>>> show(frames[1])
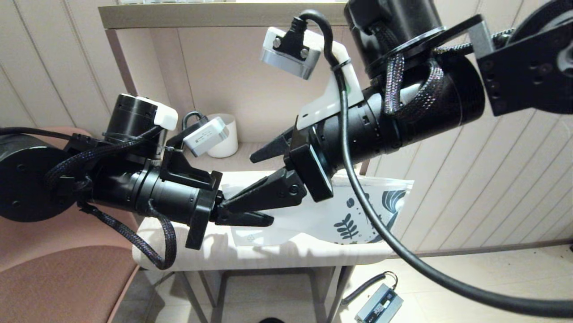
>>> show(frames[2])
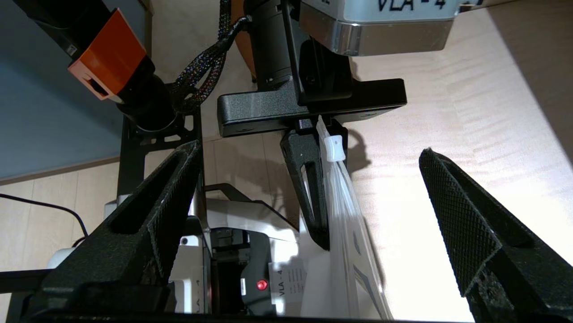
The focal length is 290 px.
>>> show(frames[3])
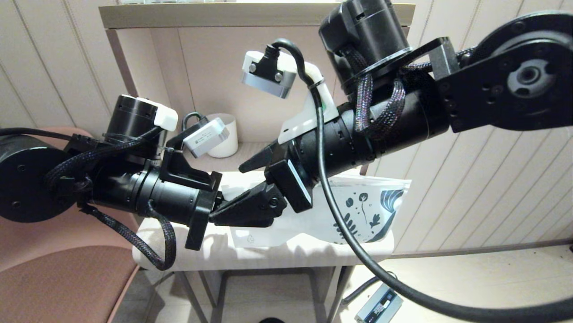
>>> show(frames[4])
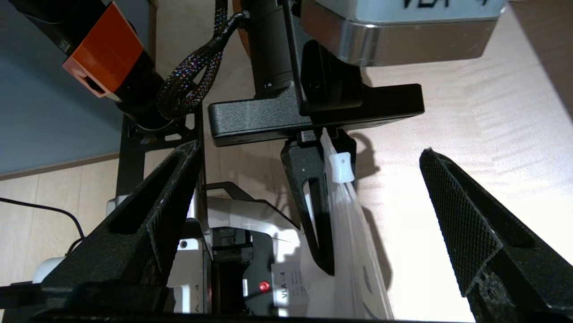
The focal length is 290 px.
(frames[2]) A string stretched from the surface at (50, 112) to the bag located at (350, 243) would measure one thousand seventy-three millimetres.
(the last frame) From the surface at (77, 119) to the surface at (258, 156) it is six hundred thirty-three millimetres.
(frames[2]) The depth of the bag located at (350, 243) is one hundred thirty-nine millimetres.
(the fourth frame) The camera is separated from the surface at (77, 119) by nine hundred forty-six millimetres.
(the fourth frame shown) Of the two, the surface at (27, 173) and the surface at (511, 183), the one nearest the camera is the surface at (511, 183).
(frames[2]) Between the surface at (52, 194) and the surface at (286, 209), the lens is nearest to the surface at (286, 209).
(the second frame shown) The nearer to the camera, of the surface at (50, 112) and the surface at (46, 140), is the surface at (50, 112).
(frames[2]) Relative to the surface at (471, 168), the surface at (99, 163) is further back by nine hundred eighty-six millimetres.
